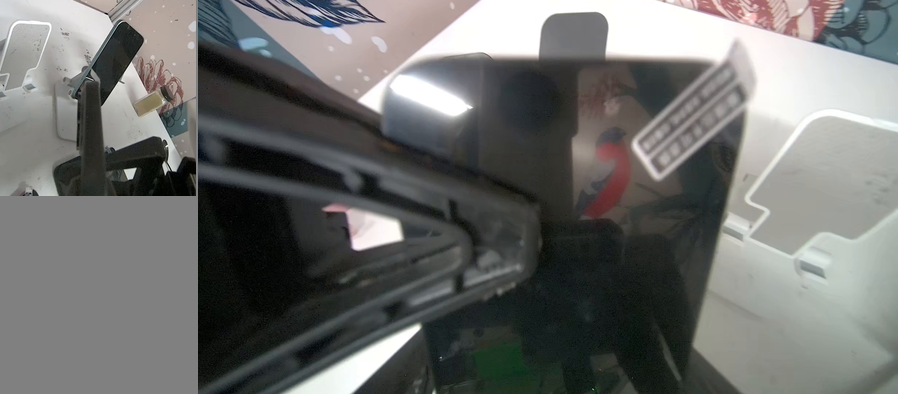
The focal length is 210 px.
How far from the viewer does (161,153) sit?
0.159 metres

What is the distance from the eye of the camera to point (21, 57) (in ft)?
0.836

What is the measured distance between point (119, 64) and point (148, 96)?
0.856 feet

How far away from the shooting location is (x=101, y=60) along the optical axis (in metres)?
0.337

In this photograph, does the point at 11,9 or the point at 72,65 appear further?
the point at 72,65

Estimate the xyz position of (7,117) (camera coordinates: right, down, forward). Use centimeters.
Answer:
(-12.8, 2.5, 29.5)

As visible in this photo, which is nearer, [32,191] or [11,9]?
[32,191]

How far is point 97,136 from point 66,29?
0.488 metres

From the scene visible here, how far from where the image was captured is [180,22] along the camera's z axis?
28.96 inches

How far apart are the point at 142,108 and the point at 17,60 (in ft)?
1.411

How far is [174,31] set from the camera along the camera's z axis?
29.66 inches

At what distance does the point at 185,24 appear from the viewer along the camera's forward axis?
72.8 cm

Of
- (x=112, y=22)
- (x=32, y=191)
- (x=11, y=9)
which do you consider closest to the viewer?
(x=32, y=191)

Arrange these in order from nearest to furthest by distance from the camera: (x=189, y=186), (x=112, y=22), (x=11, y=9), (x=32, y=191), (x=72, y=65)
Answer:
1. (x=189, y=186)
2. (x=32, y=191)
3. (x=11, y=9)
4. (x=72, y=65)
5. (x=112, y=22)

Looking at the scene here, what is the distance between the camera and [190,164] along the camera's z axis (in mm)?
161

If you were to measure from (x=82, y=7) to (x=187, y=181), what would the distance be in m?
0.616

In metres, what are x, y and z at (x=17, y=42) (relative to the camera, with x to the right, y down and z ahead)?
(-0.094, -0.061, 0.233)

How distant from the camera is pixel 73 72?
0.472m

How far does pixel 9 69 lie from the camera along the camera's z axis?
250mm

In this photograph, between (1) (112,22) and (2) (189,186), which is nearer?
(2) (189,186)

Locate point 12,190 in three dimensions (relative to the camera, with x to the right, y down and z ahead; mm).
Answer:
(-106, 104, 268)

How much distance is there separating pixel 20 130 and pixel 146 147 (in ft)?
0.681

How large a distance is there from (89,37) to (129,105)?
8.75 inches
